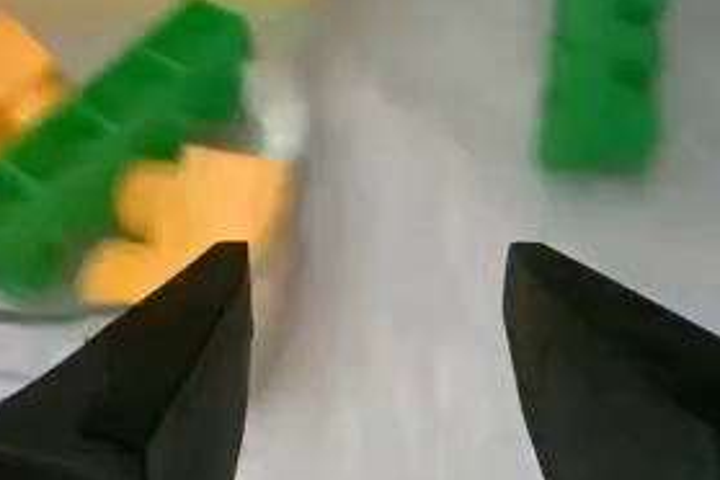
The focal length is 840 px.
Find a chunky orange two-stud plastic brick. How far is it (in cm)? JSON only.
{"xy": [197, 202], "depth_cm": 27.7}
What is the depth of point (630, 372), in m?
0.071
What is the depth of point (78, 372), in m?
0.070
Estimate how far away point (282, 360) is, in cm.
28.3
